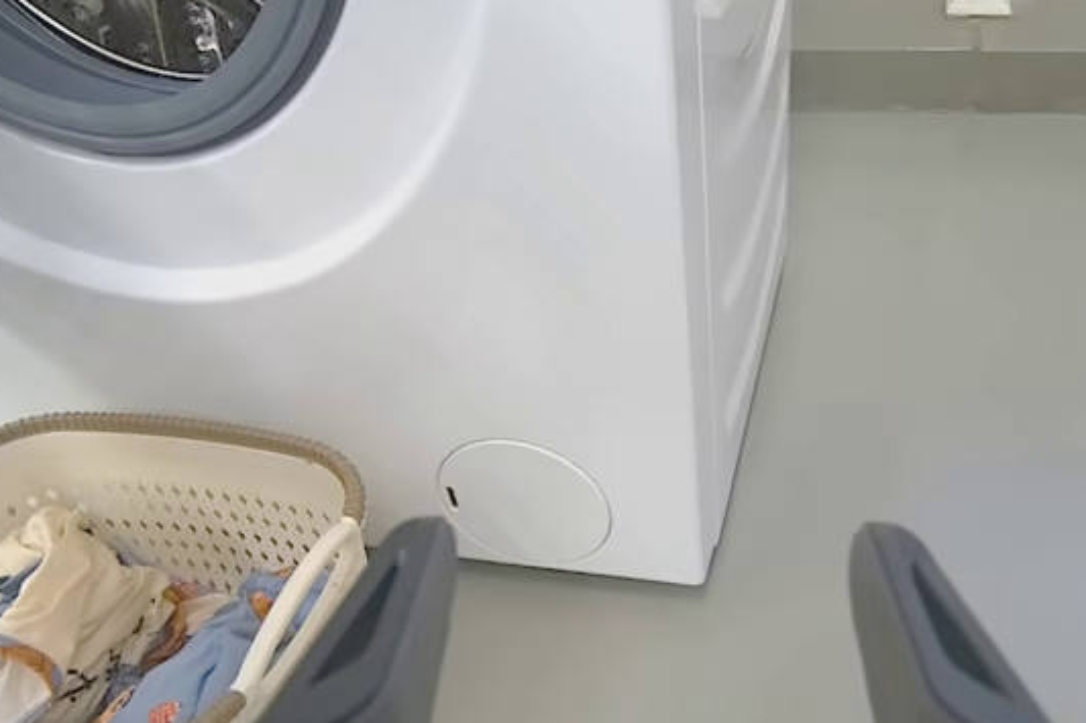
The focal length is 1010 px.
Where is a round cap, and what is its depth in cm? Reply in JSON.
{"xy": [524, 502], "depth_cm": 57.2}
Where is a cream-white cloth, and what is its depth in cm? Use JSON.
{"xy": [72, 601], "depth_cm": 53.1}
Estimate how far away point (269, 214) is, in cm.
51.2
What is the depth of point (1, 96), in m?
0.500
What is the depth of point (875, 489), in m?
0.660
